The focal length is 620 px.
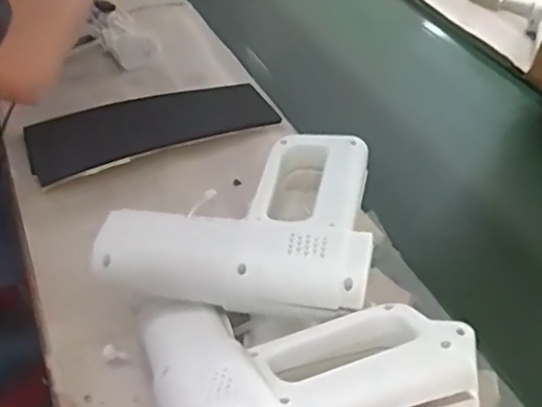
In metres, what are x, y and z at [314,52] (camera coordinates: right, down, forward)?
(0.122, -0.425, 1.733)

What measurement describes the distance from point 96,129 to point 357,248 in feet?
1.50

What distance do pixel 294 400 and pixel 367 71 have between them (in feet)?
5.34

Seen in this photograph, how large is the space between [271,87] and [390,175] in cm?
48.2

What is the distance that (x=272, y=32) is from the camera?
5.476ft

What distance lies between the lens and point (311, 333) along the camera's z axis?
438 millimetres

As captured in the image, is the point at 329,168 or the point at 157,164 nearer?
the point at 329,168

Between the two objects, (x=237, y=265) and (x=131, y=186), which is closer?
(x=237, y=265)

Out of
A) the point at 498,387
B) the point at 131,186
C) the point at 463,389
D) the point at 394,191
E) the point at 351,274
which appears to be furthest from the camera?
the point at 394,191

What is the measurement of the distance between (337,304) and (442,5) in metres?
0.87

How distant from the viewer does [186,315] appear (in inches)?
18.24

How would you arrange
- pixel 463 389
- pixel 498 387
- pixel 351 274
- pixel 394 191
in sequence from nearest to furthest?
pixel 463 389, pixel 351 274, pixel 498 387, pixel 394 191

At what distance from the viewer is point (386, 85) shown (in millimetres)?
1951

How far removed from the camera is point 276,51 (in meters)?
1.73

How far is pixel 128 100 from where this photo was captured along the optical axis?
2.636ft

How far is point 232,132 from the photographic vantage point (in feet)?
2.50

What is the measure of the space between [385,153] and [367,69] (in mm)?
275

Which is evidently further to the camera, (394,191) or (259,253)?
(394,191)

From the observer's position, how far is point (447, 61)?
1.82m

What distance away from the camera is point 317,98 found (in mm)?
1875

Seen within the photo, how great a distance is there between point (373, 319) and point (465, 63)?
4.942 ft

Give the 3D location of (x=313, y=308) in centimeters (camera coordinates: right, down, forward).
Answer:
(3.1, 7.7, 45.4)

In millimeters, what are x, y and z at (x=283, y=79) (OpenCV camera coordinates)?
(38, -365, 1807)
